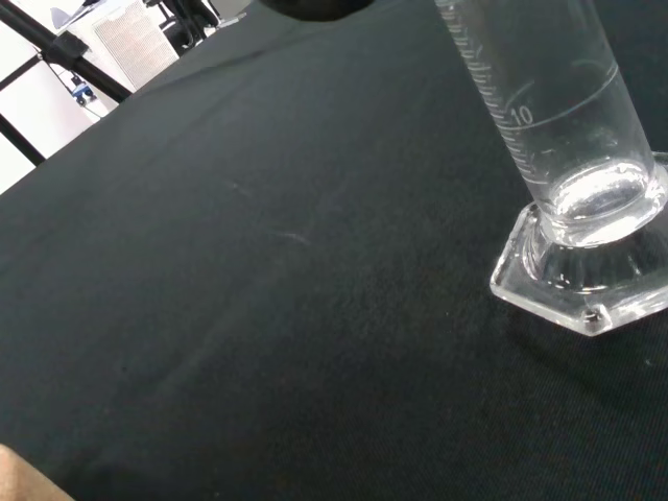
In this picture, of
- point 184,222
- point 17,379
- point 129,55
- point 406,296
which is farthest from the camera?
point 129,55

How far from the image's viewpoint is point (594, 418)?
0.130 m

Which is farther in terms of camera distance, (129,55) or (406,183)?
(129,55)

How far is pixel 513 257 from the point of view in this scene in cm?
17.4

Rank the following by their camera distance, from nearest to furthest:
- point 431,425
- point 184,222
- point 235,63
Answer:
point 431,425, point 184,222, point 235,63

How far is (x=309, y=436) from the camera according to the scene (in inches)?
6.48

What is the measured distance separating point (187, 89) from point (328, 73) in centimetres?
22.3

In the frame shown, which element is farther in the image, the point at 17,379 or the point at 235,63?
the point at 235,63

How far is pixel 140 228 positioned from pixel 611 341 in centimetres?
27.0

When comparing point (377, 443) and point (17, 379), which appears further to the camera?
point (17, 379)

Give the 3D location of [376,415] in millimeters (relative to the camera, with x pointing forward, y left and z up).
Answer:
(159, -10, -41)

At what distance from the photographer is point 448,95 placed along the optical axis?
29.5cm

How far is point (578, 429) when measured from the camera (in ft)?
0.427

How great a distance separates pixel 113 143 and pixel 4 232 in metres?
0.118

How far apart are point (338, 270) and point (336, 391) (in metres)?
0.057

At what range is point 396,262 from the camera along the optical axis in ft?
0.682

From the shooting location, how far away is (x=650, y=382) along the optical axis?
0.131m

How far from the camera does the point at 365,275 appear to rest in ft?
0.691

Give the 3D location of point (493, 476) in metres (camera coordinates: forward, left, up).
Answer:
(0.131, -0.032, -0.046)

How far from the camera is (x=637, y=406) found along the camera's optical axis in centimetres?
12.8

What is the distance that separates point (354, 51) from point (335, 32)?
2.98 inches

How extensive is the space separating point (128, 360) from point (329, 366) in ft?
0.314

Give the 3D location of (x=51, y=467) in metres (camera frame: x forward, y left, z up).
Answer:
(0.210, 0.093, -0.070)
